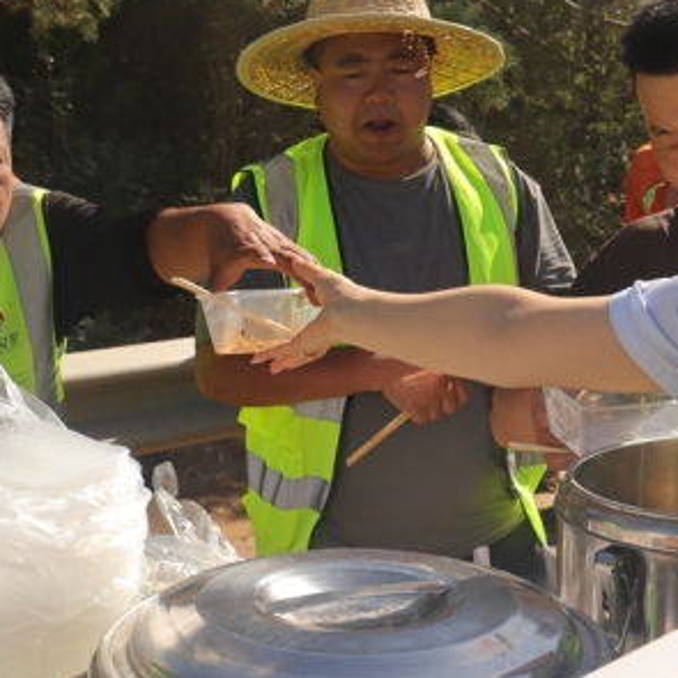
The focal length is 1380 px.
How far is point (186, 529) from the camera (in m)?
2.06
